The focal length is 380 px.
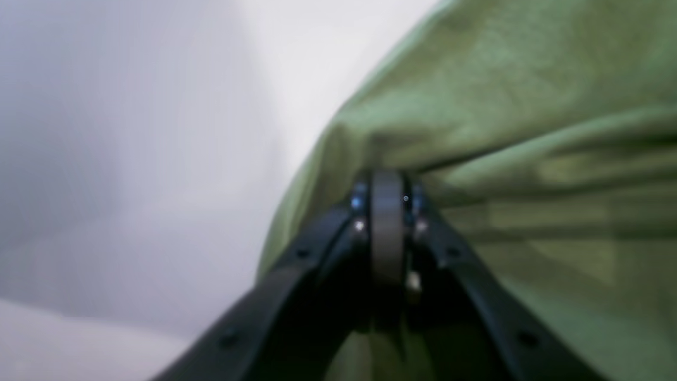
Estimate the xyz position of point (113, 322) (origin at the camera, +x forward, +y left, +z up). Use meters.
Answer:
(0.145, 0.080, -0.048)

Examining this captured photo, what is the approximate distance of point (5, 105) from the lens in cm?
17.7

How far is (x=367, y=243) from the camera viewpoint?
0.099 metres

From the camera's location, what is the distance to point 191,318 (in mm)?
132

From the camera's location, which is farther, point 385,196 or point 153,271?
point 153,271

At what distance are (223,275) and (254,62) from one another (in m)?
0.071

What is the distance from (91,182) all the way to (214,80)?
0.064 metres

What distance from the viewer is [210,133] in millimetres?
136

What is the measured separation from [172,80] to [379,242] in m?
0.097

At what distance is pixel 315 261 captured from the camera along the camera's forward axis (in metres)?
0.083

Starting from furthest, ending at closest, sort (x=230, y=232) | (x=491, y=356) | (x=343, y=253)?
1. (x=230, y=232)
2. (x=343, y=253)
3. (x=491, y=356)

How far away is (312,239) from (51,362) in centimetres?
13.0

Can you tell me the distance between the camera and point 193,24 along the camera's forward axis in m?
0.144

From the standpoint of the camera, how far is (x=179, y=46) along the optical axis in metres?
0.144

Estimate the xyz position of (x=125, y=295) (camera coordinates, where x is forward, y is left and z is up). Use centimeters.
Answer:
(14.3, 7.5, -3.8)

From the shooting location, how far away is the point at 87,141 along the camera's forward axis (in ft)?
0.522

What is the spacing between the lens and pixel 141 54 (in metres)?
0.151

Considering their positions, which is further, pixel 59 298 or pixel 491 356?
pixel 59 298

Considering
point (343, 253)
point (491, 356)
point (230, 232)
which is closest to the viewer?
point (491, 356)

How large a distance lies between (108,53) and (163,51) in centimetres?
2.7

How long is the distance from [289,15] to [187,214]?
0.075 m

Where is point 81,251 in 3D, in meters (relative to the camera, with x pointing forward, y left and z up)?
(0.154, 0.096, -0.023)
